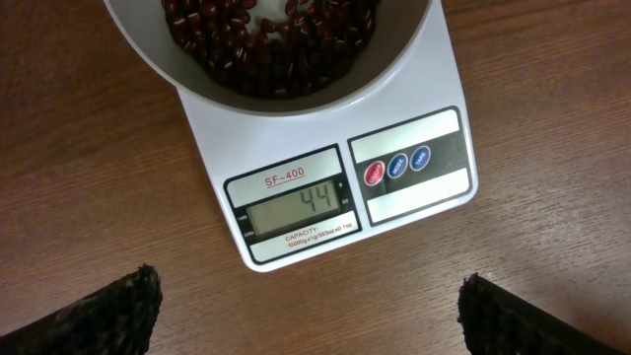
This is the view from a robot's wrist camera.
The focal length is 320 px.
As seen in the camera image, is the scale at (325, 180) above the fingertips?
yes
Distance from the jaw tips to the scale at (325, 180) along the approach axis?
3.8 in
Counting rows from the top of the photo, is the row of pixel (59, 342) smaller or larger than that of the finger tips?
larger
